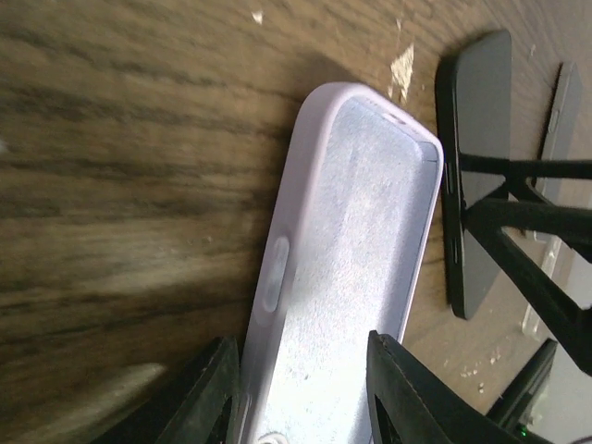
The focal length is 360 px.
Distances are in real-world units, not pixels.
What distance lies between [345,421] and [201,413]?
9.5 centimetres

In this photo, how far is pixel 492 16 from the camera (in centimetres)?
17.6

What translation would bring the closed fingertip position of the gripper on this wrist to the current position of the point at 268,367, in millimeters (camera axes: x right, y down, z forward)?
(-9, 2, -2)

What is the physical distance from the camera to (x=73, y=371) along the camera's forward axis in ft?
0.230

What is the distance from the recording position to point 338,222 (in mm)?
115

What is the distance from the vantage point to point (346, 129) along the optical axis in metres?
0.109

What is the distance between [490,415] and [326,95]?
1.388 ft

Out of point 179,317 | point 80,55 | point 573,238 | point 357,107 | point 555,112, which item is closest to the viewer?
point 80,55

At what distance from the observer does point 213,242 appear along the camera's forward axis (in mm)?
87

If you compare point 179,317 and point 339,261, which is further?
point 339,261

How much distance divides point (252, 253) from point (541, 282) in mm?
130

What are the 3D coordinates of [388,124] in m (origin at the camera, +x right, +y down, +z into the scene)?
(0.030, -0.034, 0.122)

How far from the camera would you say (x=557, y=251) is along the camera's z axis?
44.9cm

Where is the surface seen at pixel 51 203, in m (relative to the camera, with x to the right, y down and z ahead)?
(-0.043, -0.004, 0.062)

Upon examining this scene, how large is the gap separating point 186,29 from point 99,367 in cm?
7.1

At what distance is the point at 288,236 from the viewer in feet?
0.298

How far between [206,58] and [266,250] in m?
0.048

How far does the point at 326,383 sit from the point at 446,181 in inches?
4.10

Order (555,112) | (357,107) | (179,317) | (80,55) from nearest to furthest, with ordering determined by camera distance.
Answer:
(80,55), (179,317), (357,107), (555,112)

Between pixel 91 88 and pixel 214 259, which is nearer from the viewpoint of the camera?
pixel 91 88

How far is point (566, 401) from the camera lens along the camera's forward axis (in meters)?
0.650

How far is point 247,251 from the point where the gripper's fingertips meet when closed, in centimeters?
3.1

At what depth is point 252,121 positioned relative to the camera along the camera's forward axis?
88mm

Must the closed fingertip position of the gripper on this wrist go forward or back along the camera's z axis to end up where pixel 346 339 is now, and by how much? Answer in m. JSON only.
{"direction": "forward", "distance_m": 0.036}

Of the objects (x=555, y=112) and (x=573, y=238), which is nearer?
(x=573, y=238)

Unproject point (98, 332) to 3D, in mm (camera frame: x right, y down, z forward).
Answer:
(-40, 22, 72)

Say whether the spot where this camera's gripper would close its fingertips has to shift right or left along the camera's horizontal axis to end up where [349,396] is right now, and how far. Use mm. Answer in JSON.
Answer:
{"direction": "right", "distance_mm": 19}
